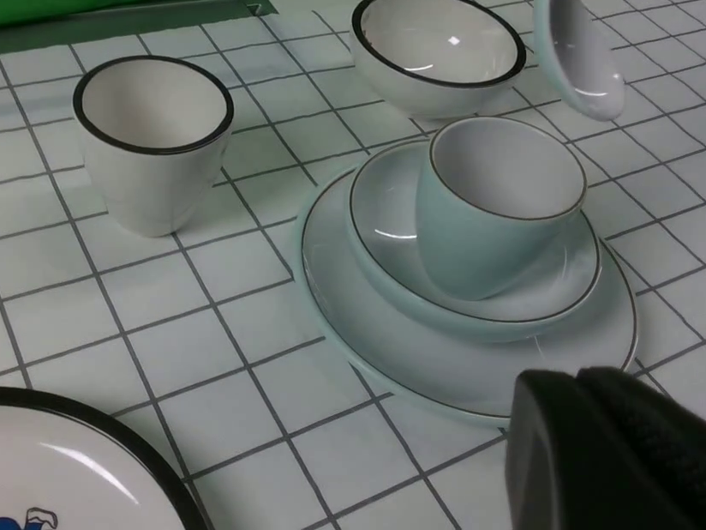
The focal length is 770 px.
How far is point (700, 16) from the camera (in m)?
0.70
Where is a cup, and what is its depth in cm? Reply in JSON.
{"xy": [487, 213], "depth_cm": 35.3}
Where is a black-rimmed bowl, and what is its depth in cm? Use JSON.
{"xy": [438, 50], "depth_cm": 54.1}
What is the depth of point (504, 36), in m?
0.53
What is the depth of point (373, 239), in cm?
42.8
